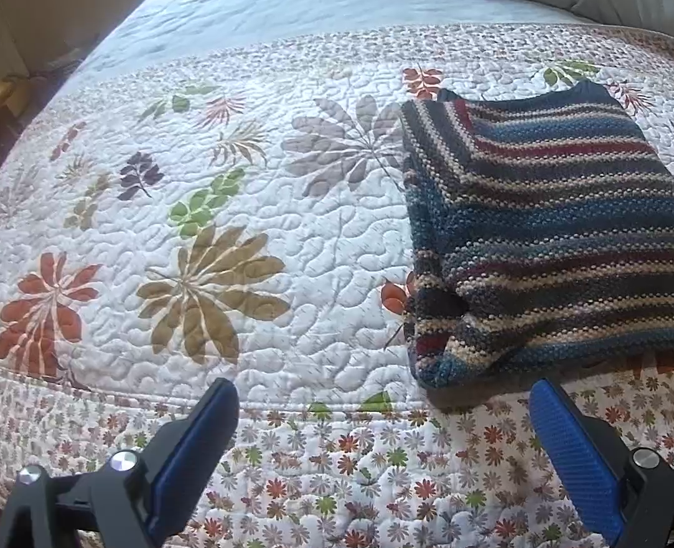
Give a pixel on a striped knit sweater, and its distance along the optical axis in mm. (559, 235), 227 mm
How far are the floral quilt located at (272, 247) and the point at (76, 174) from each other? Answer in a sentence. Going straight from the floral quilt located at (272, 247) to the point at (76, 174) covers 376 mm.
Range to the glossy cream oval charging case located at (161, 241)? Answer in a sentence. The camera can't see the glossy cream oval charging case from here.
